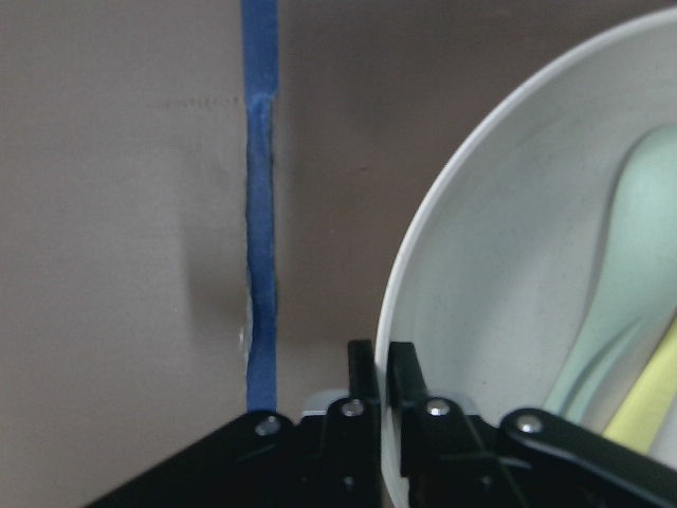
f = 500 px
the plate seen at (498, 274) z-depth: 6.7 inches.
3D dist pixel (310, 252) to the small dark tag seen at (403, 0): Not in the image.
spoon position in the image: (625, 266)
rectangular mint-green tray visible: No.
